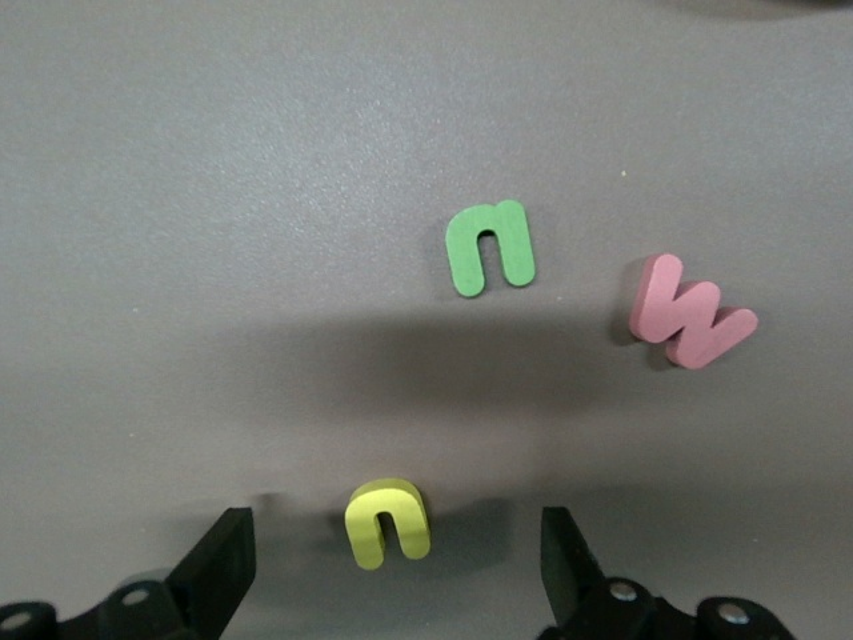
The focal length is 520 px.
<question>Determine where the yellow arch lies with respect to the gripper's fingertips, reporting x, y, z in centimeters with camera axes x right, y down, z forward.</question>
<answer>[-0.1, -1.1, -1.0]</answer>
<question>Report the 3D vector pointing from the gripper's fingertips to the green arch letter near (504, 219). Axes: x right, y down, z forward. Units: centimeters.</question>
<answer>[3.1, -9.2, -2.1]</answer>
